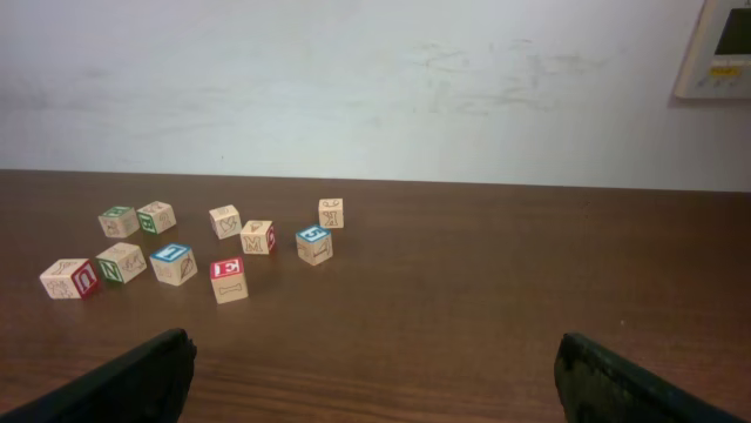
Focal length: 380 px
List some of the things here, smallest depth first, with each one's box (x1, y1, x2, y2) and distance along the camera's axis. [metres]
1. wooden alphabet block: [210, 257, 249, 304], 0.369 m
2. wooden alphabet block: [40, 258, 100, 300], 0.372 m
3. wooden alphabet block: [150, 243, 197, 286], 0.390 m
4. wooden alphabet block: [97, 242, 147, 283], 0.397 m
5. wooden alphabet block: [297, 226, 333, 266], 0.418 m
6. wooden alphabet block: [241, 221, 276, 255], 0.438 m
7. wooden alphabet block: [210, 206, 242, 240], 0.476 m
8. wooden alphabet block: [99, 206, 138, 239], 0.481 m
9. wooden alphabet block: [137, 201, 176, 234], 0.487 m
10. wooden alphabet block: [318, 199, 344, 228], 0.492 m
11. white wall thermostat: [675, 0, 751, 99], 0.493 m

